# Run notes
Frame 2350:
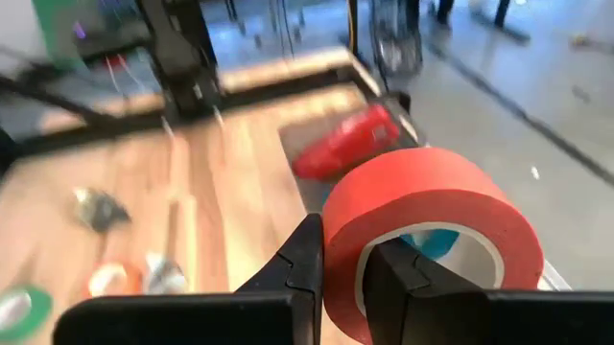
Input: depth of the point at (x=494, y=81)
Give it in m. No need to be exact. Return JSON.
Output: {"answer_m": 2.3}
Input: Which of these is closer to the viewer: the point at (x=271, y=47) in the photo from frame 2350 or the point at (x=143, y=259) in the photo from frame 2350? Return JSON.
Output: {"answer": "point at (x=143, y=259) in the photo from frame 2350"}
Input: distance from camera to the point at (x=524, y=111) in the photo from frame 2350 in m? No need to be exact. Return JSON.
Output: {"answer_m": 2.0}
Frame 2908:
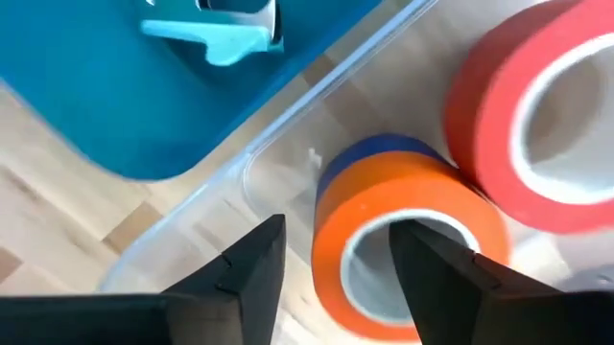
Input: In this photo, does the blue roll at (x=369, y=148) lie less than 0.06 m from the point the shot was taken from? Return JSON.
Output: {"answer": false}
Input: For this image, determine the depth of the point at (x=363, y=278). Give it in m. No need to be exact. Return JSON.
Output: {"answer_m": 0.1}
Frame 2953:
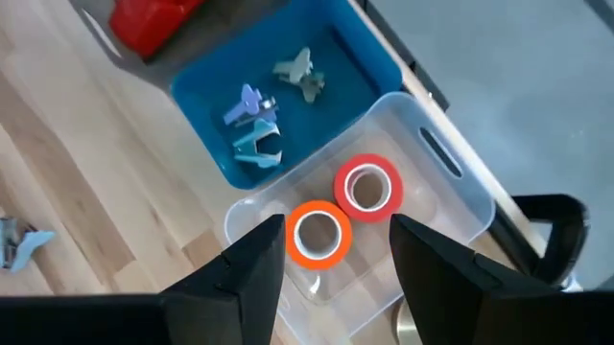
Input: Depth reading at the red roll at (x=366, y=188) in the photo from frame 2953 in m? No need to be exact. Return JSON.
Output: {"answer_m": 0.3}
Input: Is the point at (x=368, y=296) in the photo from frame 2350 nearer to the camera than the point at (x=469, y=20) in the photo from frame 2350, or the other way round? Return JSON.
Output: {"answer": "point at (x=368, y=296) in the photo from frame 2350"}
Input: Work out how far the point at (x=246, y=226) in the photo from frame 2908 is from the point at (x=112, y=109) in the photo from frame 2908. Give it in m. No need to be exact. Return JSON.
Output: {"answer_m": 0.1}
